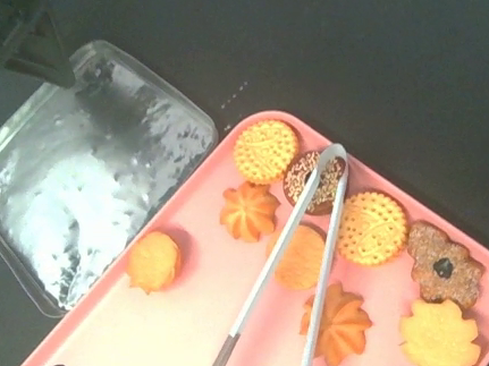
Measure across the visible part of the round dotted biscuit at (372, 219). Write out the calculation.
Actual size: about 4.6 cm
Edge pixels: (372, 193), (372, 265)
Apparent size = 265 - 193 = 72 px
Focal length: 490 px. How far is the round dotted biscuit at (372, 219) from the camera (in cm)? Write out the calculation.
Distance from the camera = focal length * actual size / apparent size = 490 * 4.6 / 72 = 31.3 cm
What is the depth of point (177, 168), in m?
0.38
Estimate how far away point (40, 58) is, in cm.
39.8
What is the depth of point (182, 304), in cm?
33.1
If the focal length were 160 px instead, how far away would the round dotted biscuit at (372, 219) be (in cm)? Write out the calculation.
Distance from the camera = focal length * actual size / apparent size = 160 * 4.6 / 72 = 10.2 cm
